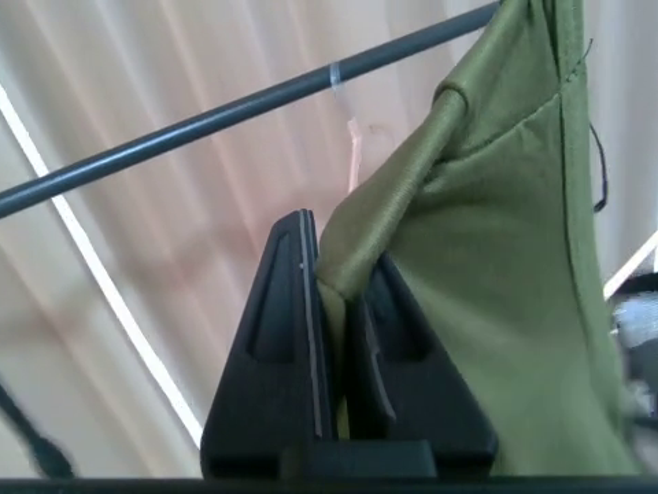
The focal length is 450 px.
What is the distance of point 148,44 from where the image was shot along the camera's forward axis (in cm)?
65.8

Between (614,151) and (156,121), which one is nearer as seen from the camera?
(156,121)

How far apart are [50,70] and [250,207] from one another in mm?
375

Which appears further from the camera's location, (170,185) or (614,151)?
(614,151)

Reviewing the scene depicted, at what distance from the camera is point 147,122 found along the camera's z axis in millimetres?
697

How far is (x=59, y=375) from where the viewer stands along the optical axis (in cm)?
77.2

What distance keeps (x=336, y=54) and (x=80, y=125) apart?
0.431 m

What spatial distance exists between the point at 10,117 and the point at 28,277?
259mm

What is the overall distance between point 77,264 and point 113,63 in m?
0.335

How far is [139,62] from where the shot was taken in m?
0.664

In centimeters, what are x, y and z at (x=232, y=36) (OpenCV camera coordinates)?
(-15.5, -33.4, 69.3)

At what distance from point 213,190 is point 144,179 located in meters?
0.116

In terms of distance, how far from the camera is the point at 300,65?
29.09 inches

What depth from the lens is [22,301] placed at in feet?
2.300

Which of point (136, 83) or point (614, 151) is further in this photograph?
point (614, 151)

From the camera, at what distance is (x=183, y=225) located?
2.517 feet

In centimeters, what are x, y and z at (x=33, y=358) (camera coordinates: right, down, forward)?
(-52.8, 20.0, 74.5)

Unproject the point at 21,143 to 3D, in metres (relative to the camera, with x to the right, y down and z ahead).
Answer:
(-0.478, -0.161, 0.646)

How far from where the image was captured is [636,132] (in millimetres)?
1019

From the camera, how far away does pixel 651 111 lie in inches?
39.77

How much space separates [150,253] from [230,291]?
0.550 ft
